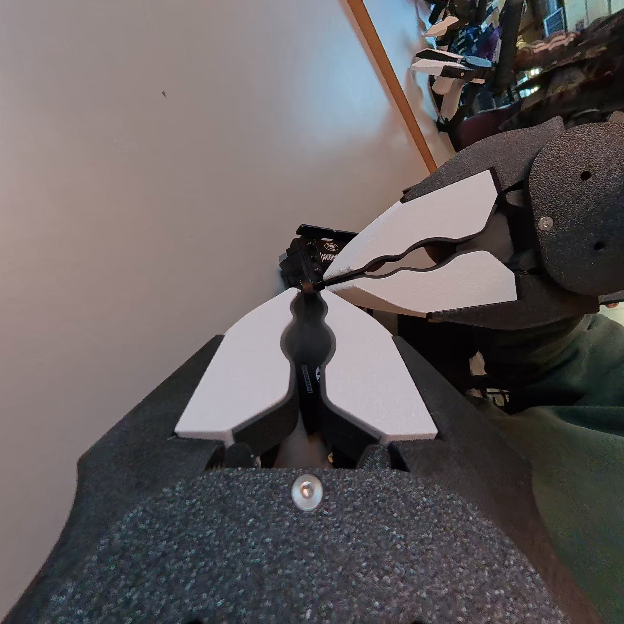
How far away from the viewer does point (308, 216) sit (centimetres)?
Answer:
20.2 centimetres
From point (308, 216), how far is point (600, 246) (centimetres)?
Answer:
16.2 centimetres
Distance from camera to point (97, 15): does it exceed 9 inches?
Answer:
No
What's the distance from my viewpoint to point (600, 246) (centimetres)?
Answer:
11.4 centimetres
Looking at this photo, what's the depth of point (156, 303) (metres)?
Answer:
0.114 metres
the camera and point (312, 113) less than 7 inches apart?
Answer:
No
